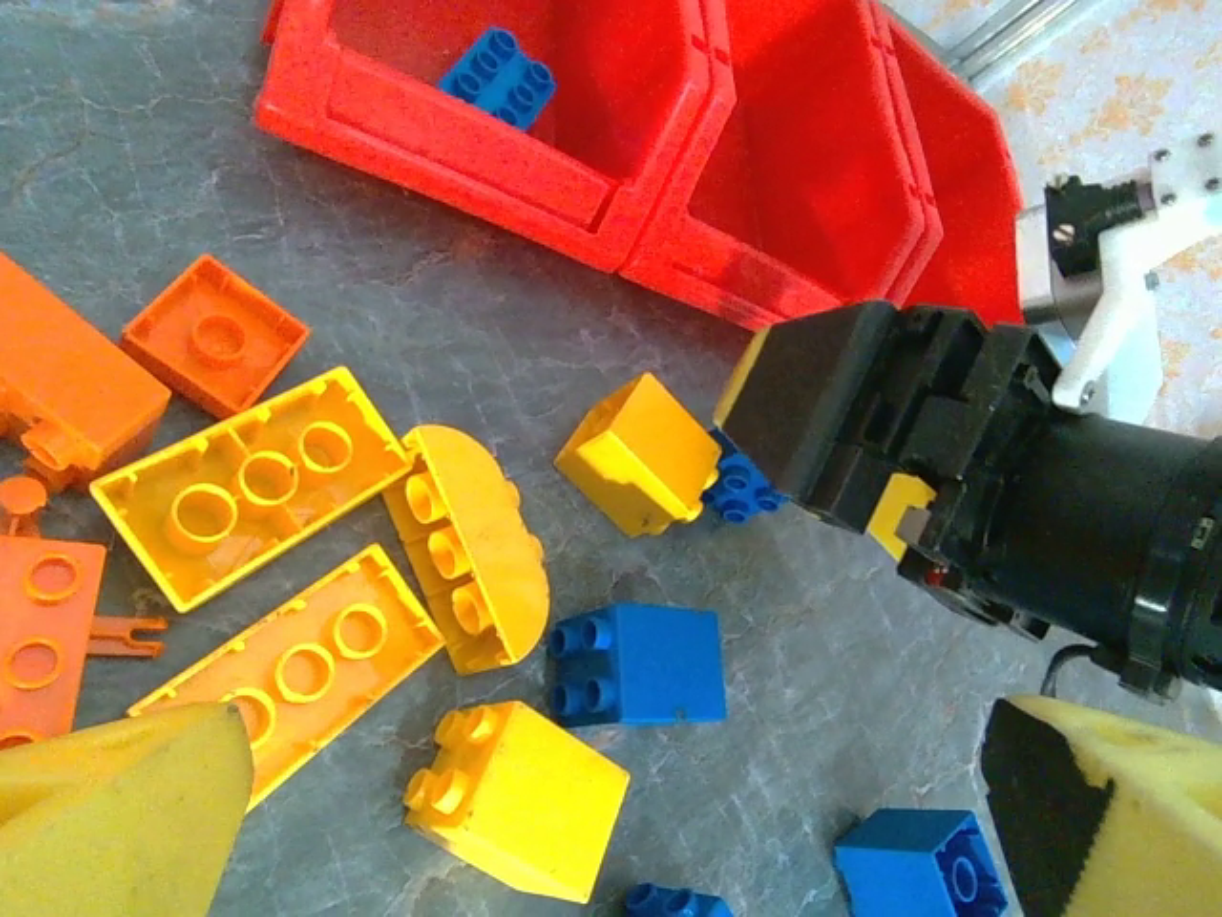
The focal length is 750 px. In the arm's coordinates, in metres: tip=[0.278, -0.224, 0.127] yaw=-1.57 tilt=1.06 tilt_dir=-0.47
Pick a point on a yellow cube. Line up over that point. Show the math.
Yellow cube: pixel (516, 797)
Going straight down, the gripper lands at: (309, 775)
Gap right in the image ≈ 0.038 m
Gap up in the image ≈ -0.005 m
Image right, in the arm's axes = (cos(yaw), sin(yaw)) = (cos(-1.57), sin(-1.57)) = (0.001, -1.000)
Image up, in the arm's axes = (-sin(yaw), cos(yaw)) = (1.000, 0.001)
Move = gap right × image right + gap up × image up = 0.038 × (0.001, -1.000) + (-0.005) × (1.000, 0.001) = (-0.005, -0.038) m
Target = tip + move = (0.278, -0.224) + (-0.005, -0.038) = (0.273, -0.262) m
Distance to move = √((-0.005)² + (-0.038)²) = 0.038 m
Lined up before moving (within 0.02 m)? 0.038 ≥ 0.02, so no
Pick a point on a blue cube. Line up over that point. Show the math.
Blue cube: pixel (493, 77)
Going straight down, the gripper lands at: (309, 775)
Gap right in the image ≈ 0.018 m
Gap up in the image ≈ 0.224 m
Image right, in the arm's axes = (cos(yaw), sin(yaw)) = (cos(-1.57), sin(-1.57)) = (0.001, -1.000)
Image up, in the arm's axes = (-sin(yaw), cos(yaw)) = (1.000, 0.001)
Move = gap right × image right + gap up × image up = 0.018 × (0.001, -1.000) + 0.224 × (1.000, 0.001) = (0.224, -0.018) m
Target = tip + move = (0.278, -0.224) + (0.224, -0.018) = (0.502, -0.242) m
Distance to move = √(0.224² + (-0.018)²) = 0.225 m
Lined up before moving (within 0.02 m)? 0.225 ≥ 0.02, so no
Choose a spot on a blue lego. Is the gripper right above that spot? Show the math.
Blue lego: pixel (909, 860)
Going straight down, the gripper lands at: (309, 775)
Gap right in the image ≈ 0.184 m
Gap up in the image ≈ -0.023 m
Image right, in the arm's axes = (cos(yaw), sin(yaw)) = (cos(-1.57), sin(-1.57)) = (0.001, -1.000)
Image up, in the arm's axes = (-sin(yaw), cos(yaw)) = (1.000, 0.001)
Move = gap right × image right + gap up × image up = 0.184 × (0.001, -1.000) + (-0.023) × (1.000, 0.001) = (-0.023, -0.184) m
Target = tip + move = (0.278, -0.224) + (-0.023, -0.184) = (0.255, -0.408) m
Distance to move = √((-0.023)² + (-0.184)²) = 0.185 m
Lined up (within 0.02 m)? 0.185 ≥ 0.02, so no
